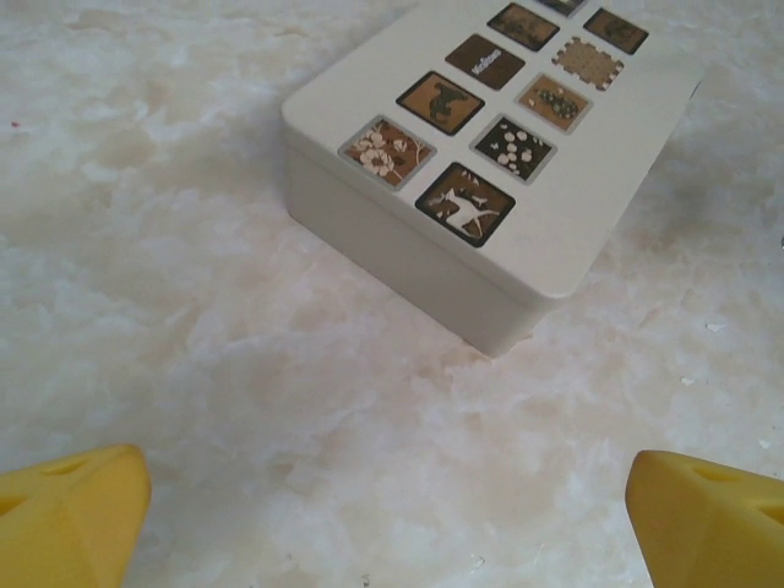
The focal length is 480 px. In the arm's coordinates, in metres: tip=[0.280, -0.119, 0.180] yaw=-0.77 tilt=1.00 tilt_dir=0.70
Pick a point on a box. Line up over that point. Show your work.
Box: at (472, 153)
Spot straight below the gripper: (333, 538)
Gap right in the picture: about 0.057 m
Gap up in the picture: about 0.177 m
Picture right, in the arm's axes = (cos(yaw), sin(yaw)) = (cos(-0.77), sin(-0.77)) = (0.718, -0.696)
Picture up, in the arm's axes = (-sin(yaw), cos(yaw)) = (0.696, 0.718)
Move = gap right * picture right + gap up * picture up = 0.057 * (0.718, -0.696) + 0.177 * (0.696, 0.718) = (0.164, 0.087) m
Target = tip + move = (0.280, -0.119) + (0.164, 0.087) = (0.444, -0.032) m
Distance to move = sqrt(0.164^2 + 0.087^2) = 0.186 m
Lined up already (within 0.02 m)? 0.186 >= 0.02, so no
